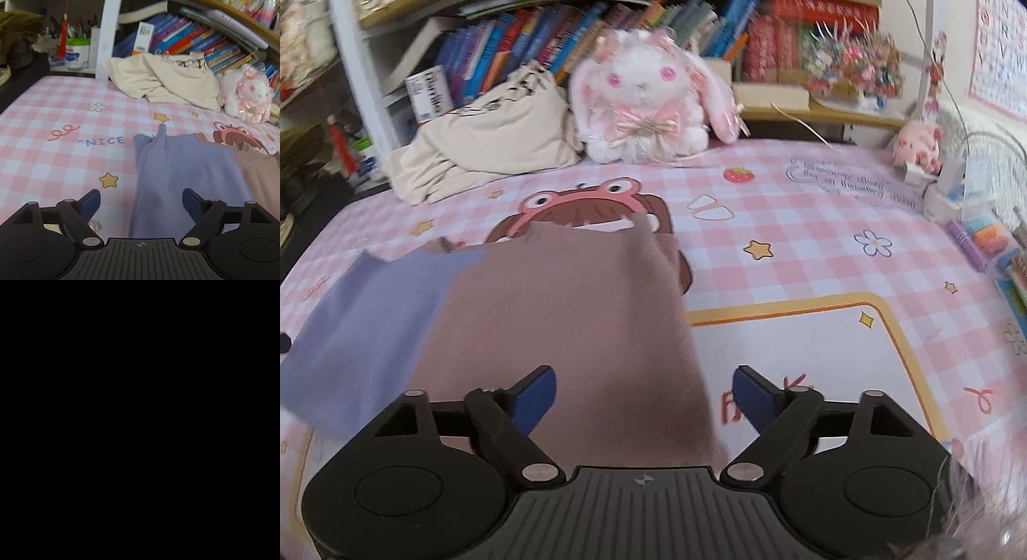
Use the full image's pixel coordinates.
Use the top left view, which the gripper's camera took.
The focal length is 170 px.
Operator: Need depth of the pink checked bed sheet at (27, 153) from the camera.
Robot: 22.2cm
Operator: Which is closer: the point at (77, 117), the point at (80, 20)?
Robot: The point at (77, 117)
Operator: Which of the point at (189, 164) or the point at (194, 53) is the shorter distance from the camera?
Robot: The point at (189, 164)
Operator: Find the depth of the point at (145, 31).
Robot: 40.1cm
Operator: what depth is the point at (121, 70) at
Robot: 42.5cm
Operator: Check whether the distance from the camera to the point at (35, 33) is below 20cm. (yes/no)
Robot: No
Operator: Based on this photo, what's the distance between the pink checked bed sheet at (27, 153) and the point at (145, 31)?
Robot: 41.0cm
